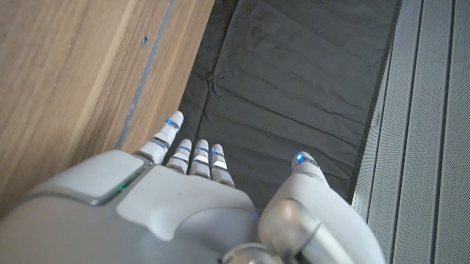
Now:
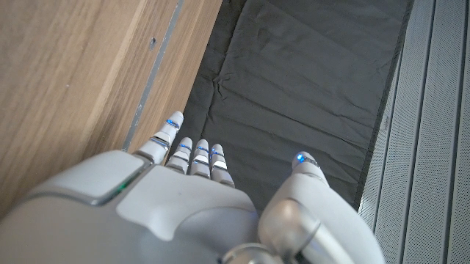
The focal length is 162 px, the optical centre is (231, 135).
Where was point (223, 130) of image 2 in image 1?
[218, 128]
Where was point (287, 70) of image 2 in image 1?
[281, 69]
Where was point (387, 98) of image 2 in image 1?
[378, 95]
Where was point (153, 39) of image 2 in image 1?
[145, 38]
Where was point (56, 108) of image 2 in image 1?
[44, 109]
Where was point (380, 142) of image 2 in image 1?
[371, 139]
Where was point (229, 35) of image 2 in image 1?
[223, 33]
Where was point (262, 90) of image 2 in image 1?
[256, 88]
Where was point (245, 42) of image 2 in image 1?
[239, 41]
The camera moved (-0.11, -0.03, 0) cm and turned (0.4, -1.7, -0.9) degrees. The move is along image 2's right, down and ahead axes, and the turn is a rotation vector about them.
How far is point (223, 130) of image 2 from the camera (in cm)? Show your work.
In image 1: (218, 128)
Lens distortion: small
Corrected for the turn = (218, 128) rotated by (-0.4, 1.7, 0.9) degrees = (223, 129)
Parallax in y = 129 − 130 = -1 px, too small to triangulate
Estimated depth ≈ 63.2 cm
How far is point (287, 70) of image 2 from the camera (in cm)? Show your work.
In image 1: (281, 69)
Lens distortion: small, but non-square pixels can throw off triangulation
Estimated depth ≈ 71.0 cm
